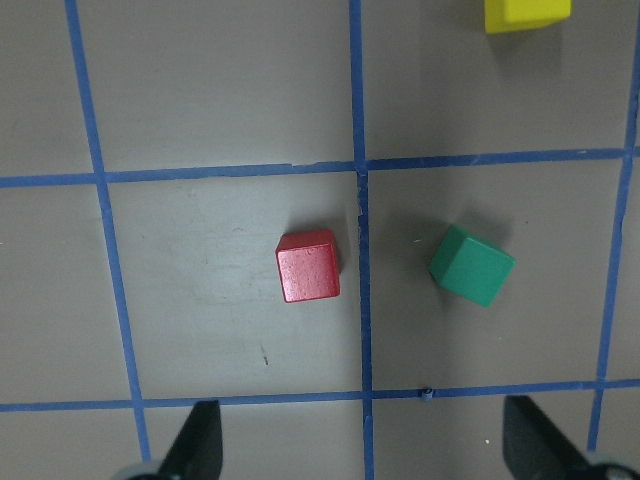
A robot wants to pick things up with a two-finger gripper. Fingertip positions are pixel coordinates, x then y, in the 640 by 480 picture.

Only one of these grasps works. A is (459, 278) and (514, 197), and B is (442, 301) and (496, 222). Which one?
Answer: B

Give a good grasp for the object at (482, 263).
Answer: [[423, 276], [510, 248]]

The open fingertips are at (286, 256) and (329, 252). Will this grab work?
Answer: No

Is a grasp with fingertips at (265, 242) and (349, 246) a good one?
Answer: Yes

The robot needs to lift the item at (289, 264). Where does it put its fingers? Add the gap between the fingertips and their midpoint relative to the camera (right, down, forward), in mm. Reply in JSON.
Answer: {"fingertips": [[271, 268], [348, 257]], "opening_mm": 71, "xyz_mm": [-12, 19, 419]}

